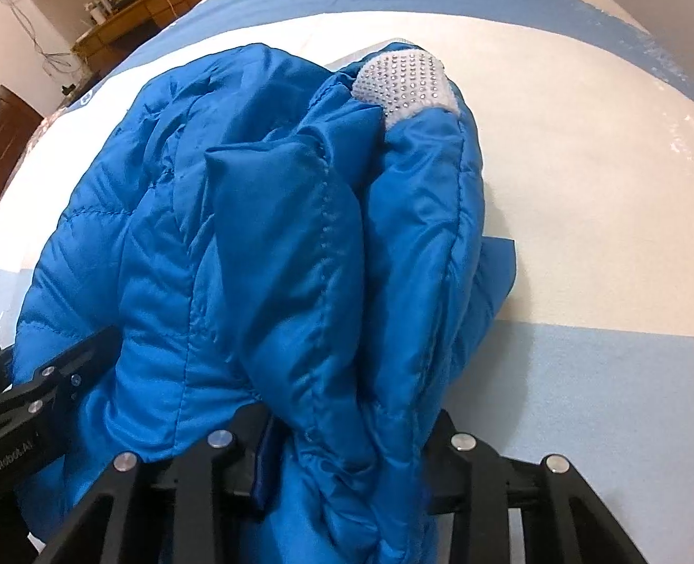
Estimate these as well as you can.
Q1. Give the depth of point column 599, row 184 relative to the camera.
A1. 187 mm.

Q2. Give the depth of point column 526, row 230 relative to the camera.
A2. 187 mm.

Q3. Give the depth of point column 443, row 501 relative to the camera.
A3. 64 mm.

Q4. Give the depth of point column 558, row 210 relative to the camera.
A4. 187 mm.

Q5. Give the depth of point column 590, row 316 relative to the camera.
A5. 158 mm.

